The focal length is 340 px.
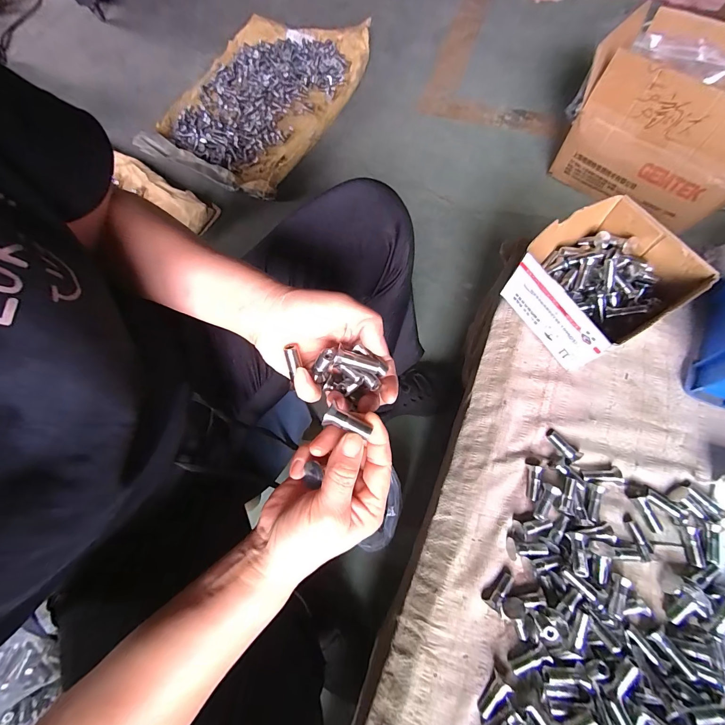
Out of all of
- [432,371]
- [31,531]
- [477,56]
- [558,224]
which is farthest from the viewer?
[477,56]

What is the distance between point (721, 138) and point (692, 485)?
2.408 feet

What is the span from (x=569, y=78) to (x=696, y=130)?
61.3 cm

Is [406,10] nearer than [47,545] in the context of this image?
No

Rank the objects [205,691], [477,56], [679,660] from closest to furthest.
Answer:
[205,691] → [679,660] → [477,56]

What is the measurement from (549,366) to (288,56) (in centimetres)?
138.1

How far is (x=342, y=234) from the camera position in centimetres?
37.3

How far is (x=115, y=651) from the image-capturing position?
0.222 meters

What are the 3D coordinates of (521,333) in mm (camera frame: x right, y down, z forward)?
(197, -36, 419)

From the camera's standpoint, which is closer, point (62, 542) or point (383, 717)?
point (62, 542)

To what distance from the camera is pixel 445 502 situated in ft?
1.197

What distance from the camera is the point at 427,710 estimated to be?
11.58 inches

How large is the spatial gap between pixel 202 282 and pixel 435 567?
0.345 metres

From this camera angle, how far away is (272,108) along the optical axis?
1.073m

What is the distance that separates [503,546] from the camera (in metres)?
0.333

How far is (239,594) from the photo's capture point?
21.7 cm

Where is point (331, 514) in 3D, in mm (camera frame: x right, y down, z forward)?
(-20, 96, 213)

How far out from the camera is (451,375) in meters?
0.668

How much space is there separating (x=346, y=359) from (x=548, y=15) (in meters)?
1.743

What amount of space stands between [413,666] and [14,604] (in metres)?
0.307

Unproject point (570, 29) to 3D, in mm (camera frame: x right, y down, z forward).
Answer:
(710, -1139, 1154)

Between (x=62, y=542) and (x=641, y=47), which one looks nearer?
(x=62, y=542)

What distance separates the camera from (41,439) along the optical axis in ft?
0.596
